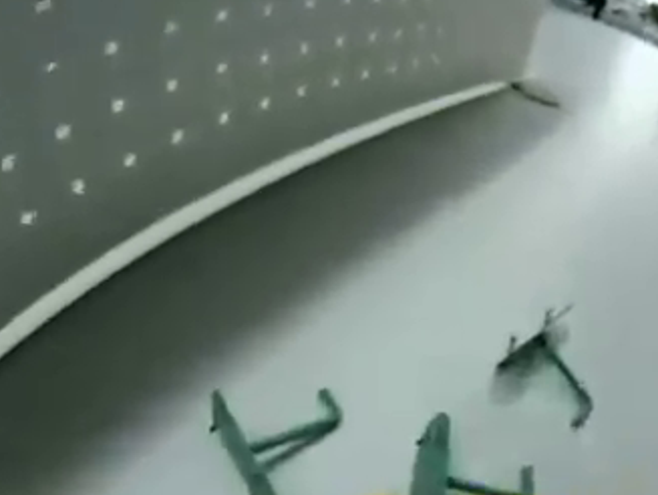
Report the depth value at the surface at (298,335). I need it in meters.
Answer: ~0.168 meters
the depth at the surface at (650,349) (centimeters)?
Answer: ~16.1 centimeters
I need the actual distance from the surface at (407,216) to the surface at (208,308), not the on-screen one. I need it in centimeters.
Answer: ~11.4 centimeters
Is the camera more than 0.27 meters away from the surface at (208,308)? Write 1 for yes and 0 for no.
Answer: 0
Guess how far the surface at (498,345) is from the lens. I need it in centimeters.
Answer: ~16.5 centimeters
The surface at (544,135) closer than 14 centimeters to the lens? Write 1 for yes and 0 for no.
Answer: 0
